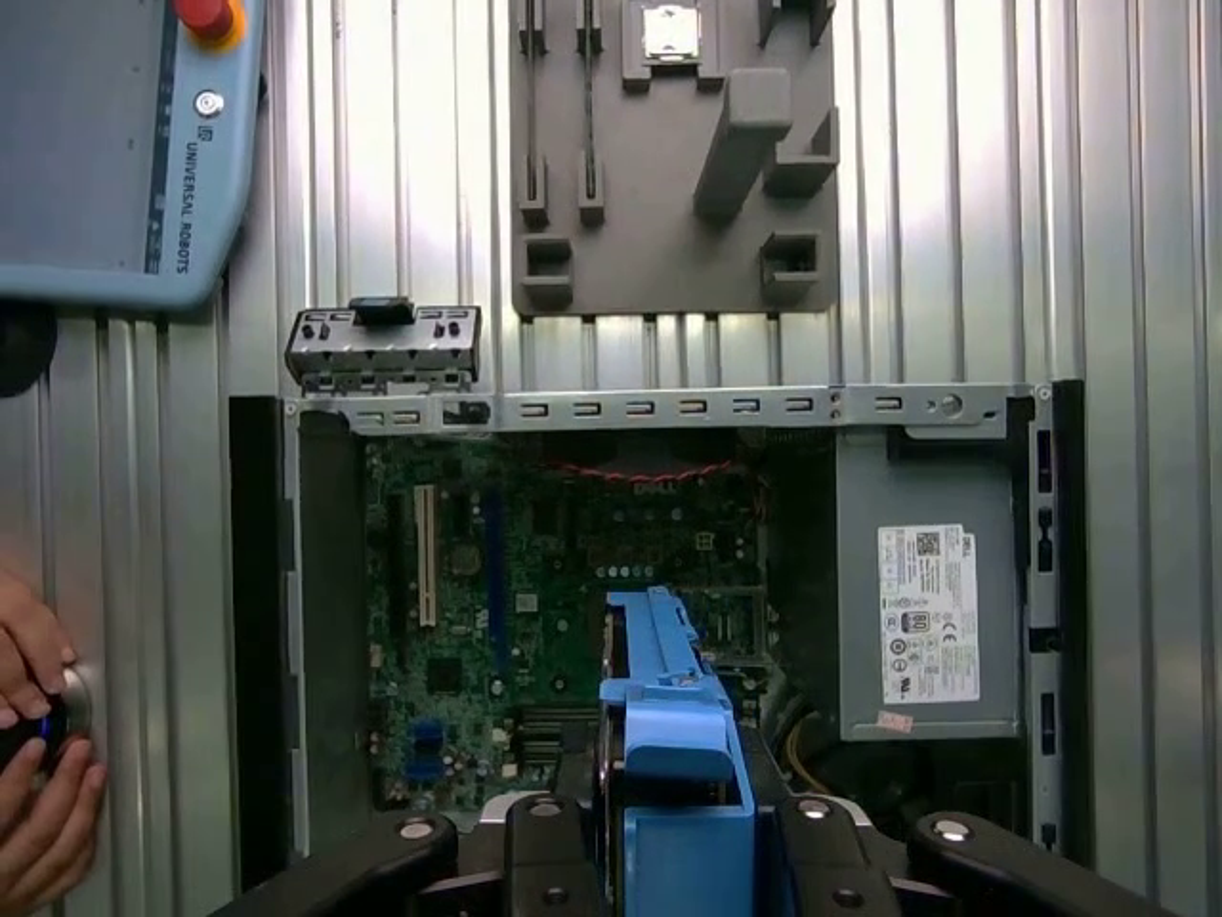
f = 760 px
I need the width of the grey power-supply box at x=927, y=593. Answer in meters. 0.078
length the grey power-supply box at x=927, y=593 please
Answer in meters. 0.121
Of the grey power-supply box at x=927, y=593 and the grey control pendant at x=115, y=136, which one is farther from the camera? grey control pendant
